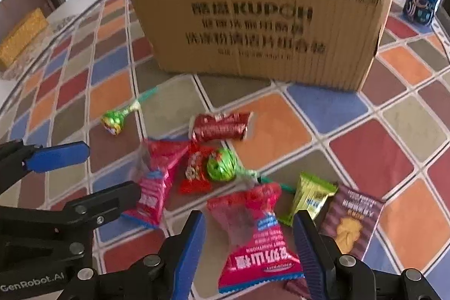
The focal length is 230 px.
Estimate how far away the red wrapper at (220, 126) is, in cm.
20.3
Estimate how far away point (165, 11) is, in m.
0.18
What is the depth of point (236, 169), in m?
0.18
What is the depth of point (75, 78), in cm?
29.8
